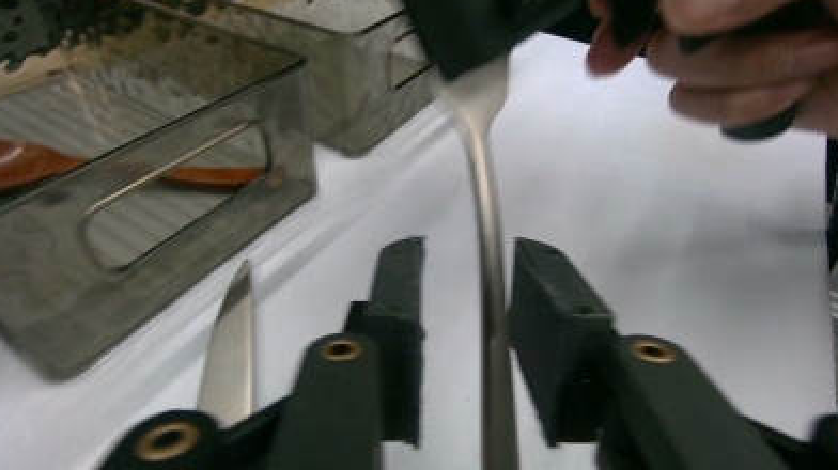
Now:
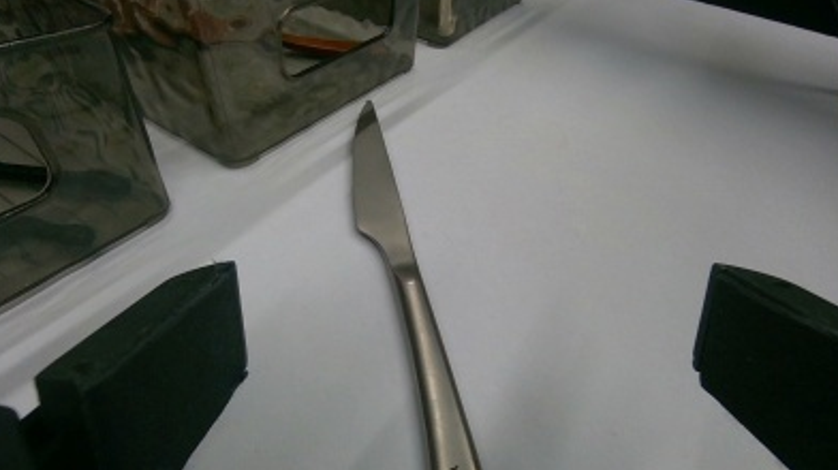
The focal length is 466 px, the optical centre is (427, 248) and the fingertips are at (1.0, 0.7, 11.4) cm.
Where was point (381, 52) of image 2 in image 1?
[276, 179]
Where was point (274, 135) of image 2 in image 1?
[116, 329]
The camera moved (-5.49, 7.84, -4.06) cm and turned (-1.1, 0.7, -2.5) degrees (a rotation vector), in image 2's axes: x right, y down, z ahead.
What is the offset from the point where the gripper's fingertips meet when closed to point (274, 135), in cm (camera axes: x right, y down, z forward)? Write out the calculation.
In image 1: (116, 329)
Lens distortion: small
Corrected for the turn = (116, 329) rotated by (1.1, -0.7, 2.5) degrees = (106, 307)
Disparity in y = 307 − 135 = 172 px
Pixels from centre = 307 − 248 = 59 px
Depth = (focal length × move down − pixels from centre × move ahead) ÷ disparity = (466 × 7.84 − 59 × (-4.06)) ÷ 172 = (3653.44 − (-239.54)) ÷ 172 = 3892.98 ÷ 172 = 22.6 cm
Right of the camera = (x − centre x) × depth ÷ focal length = (274 − 427) × 22.6 ÷ 466 = -7.4 cm
Down from the camera = (y − centre y) × depth ÷ focal length = (135 − 248) × 22.6 ÷ 466 = -5.5 cm
From the fingertips = (right, down, depth) − fingertips = (-7.4, -5.5, 22.6) − (1.0, 0.7, 11.4) = (-8.4, -6.2, 11.2) cm
Is that point where the fingertips would close? no
